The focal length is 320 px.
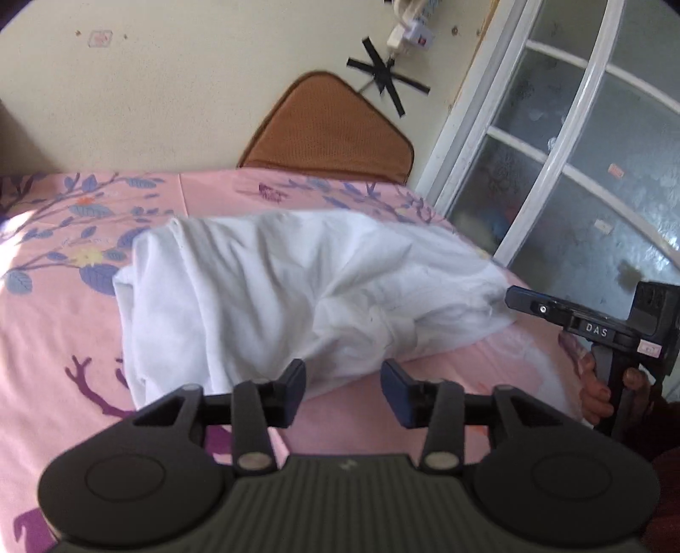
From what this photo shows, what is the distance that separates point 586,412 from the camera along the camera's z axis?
22.4cm

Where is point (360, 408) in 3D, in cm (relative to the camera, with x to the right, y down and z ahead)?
(0.9, 7.9, 20.4)

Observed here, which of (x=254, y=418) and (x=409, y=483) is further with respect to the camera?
(x=254, y=418)

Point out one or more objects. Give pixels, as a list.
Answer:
- pink flowered bedsheet (59, 323)
- crumpled white cotton garment (297, 293)

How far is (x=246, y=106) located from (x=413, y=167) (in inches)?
17.88

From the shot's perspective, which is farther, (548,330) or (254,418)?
(548,330)

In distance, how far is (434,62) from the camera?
0.544 m

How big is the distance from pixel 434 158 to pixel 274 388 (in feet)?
2.557

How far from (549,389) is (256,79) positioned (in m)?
0.595

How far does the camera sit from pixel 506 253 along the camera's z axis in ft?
2.058

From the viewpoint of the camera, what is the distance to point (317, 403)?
7.72 inches

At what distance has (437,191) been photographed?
0.781 metres

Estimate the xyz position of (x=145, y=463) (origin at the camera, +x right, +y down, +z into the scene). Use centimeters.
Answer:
(-4.4, 3.7, 5.1)

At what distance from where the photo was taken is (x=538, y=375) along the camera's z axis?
32.0 cm

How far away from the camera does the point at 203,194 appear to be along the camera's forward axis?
386 millimetres

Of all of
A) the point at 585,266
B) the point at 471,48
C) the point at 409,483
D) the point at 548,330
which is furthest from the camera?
the point at 471,48

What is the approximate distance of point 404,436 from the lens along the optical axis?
199 mm

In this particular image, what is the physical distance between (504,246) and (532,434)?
2.149ft
